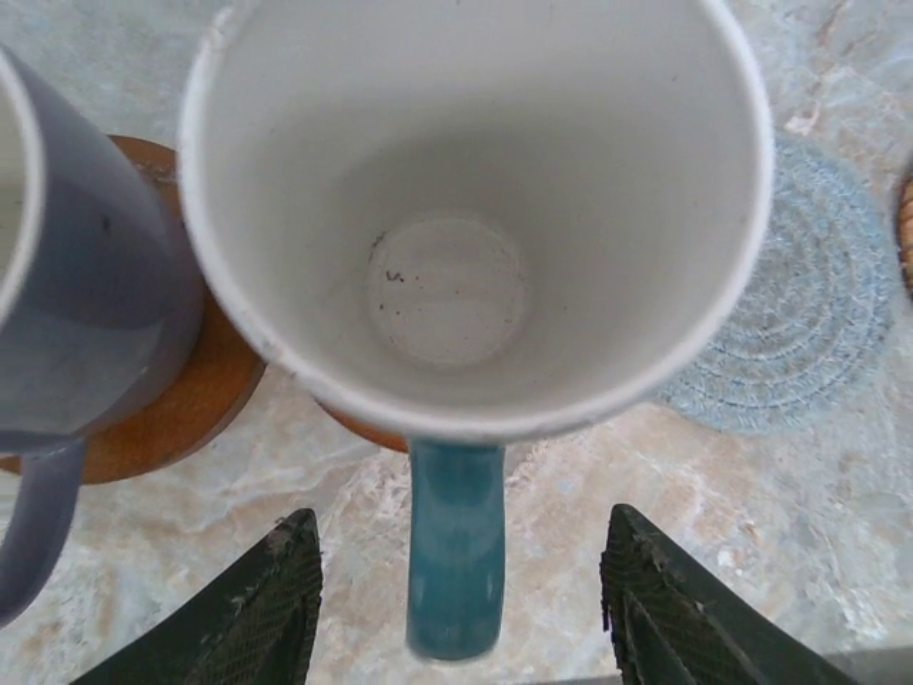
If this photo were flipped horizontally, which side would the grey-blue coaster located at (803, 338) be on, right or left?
Left.
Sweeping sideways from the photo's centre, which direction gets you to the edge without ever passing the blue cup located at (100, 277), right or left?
Right.
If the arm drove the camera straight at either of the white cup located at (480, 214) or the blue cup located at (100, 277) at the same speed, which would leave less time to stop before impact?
The blue cup.
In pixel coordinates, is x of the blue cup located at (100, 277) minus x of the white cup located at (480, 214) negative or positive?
Negative.
